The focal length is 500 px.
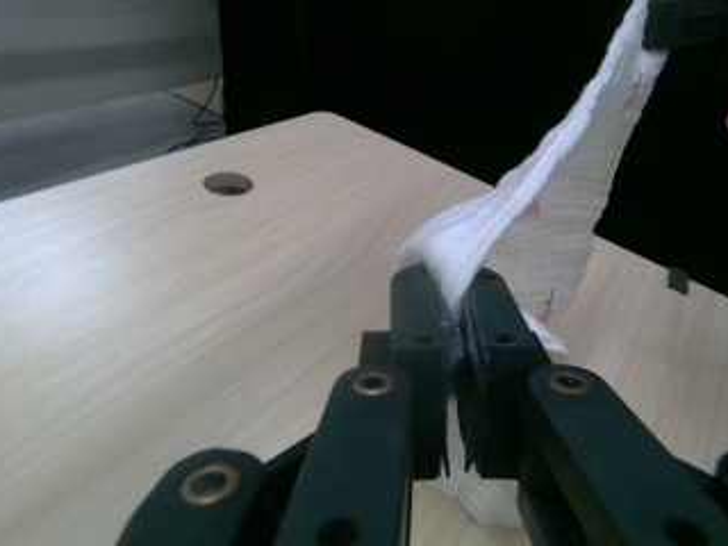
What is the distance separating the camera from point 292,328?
1.221 ft

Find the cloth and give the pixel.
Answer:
(551, 185)

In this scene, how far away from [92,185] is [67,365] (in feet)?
0.729

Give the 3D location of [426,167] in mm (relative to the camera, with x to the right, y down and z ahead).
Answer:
(80, -134, 624)

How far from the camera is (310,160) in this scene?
1.925 feet

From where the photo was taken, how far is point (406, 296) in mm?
93

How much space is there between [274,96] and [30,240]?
0.914 metres

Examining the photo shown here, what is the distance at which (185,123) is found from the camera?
2.018m

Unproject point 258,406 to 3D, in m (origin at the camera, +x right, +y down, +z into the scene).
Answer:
(-0.066, 0.084, 0.315)

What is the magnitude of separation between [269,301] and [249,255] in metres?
0.061

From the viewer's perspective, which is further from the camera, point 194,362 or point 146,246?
point 146,246

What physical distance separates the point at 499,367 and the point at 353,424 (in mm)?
25

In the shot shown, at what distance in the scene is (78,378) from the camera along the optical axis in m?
0.313

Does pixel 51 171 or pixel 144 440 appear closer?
pixel 144 440

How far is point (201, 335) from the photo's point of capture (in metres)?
0.354

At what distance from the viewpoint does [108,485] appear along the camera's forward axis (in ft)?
0.869

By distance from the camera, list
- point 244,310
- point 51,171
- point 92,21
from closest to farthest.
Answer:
1. point 244,310
2. point 92,21
3. point 51,171

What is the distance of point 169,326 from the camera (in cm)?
35.6
